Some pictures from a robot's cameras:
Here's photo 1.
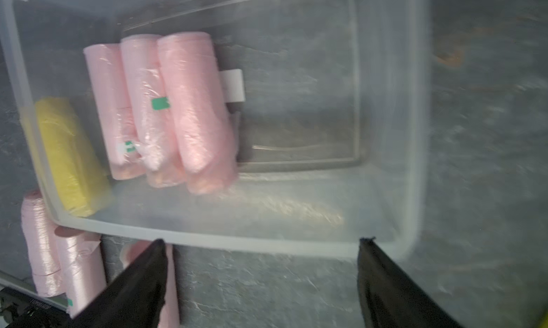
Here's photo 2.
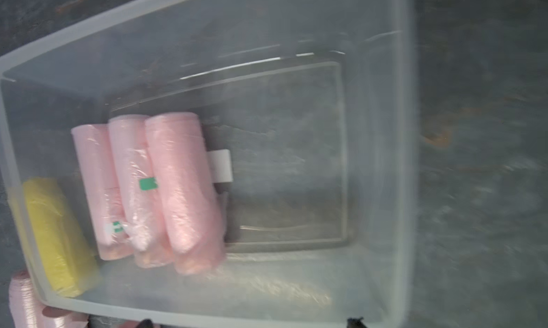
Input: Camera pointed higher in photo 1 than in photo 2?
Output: No
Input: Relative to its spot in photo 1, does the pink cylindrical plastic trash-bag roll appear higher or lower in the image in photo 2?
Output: Lower
